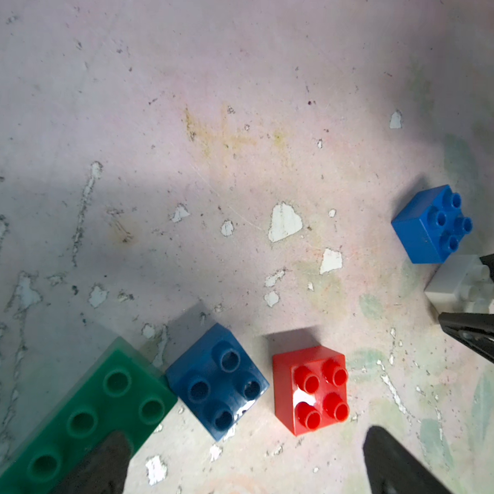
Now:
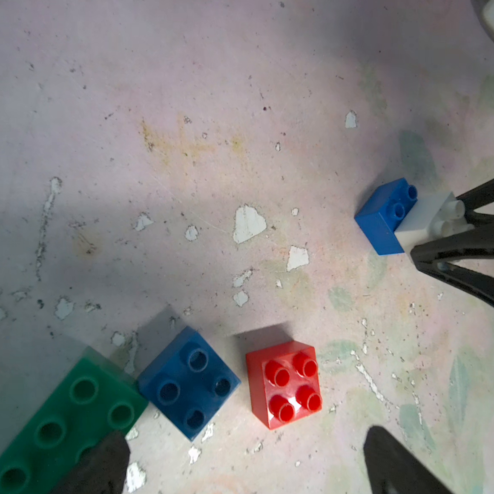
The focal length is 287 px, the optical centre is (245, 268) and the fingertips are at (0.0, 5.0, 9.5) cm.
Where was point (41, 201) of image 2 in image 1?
[81, 185]
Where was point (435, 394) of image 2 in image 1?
[458, 411]
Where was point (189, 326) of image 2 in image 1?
[219, 323]
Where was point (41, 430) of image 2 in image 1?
[74, 419]
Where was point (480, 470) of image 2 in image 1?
out of view
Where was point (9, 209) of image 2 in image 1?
[49, 191]
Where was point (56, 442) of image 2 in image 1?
[87, 433]
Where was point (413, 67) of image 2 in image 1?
[465, 68]
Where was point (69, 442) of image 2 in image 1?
[99, 433]
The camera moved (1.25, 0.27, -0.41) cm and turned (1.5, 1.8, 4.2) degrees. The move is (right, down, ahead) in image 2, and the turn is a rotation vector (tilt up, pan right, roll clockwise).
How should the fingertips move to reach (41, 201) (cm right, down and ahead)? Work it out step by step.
In image 1: (81, 185)
Lens distortion: small
Corrected for the turn = (81, 185) rotated by (-1.5, -1.8, -4.2) degrees = (64, 204)
Disparity in x = 64 - 41 = 23 px
Pixels from centre = 64 - 245 = -181 px
Depth = (focal length · move right - pixels from centre · move ahead) / disparity = (287 · 1.25 - (-181) · (-0.41)) / 23 = (358.75 - 74.21) / 23 = 284.54 / 23 = 12.4 cm
Right of the camera = (x - centre x) · depth / focal length = (41 - 245) · 12.4 / 287 = -8.8 cm
Down from the camera = (y - centre y) · depth / focal length = (201 - 268) · 12.4 / 287 = -2.9 cm
From the fingertips = (right, down, depth) - fingertips = (-8.8, -2.9, 12.4) - (0.0, 5.0, 9.5) = (-8.8, -7.9, 2.9) cm
If I closed now, would that point be between the fingertips? no
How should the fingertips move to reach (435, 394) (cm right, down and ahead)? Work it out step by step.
In image 1: (458, 411)
Lens distortion: small
Corrected for the turn = (458, 411) rotated by (-1.5, -1.8, -4.2) degrees = (457, 401)
Disparity in x = 457 - 435 = 22 px
Pixels from centre = 457 - 245 = 212 px
Depth = (focal length · move right - pixels from centre · move ahead) / disparity = (287 · 1.25 - 212 · (-0.41)) / 22 = (358.75 - (-86.92)) / 22 = 445.67 / 22 = 20.3 cm
Right of the camera ≈ 13.5 cm
Down from the camera ≈ 8.3 cm
From the fingertips = (right, down, depth) - fingertips = (13.5, 8.3, 20.3) - (0.0, 5.0, 9.5) = (13.5, 3.3, 10.8) cm
If I closed now, would that point be between the fingertips? no
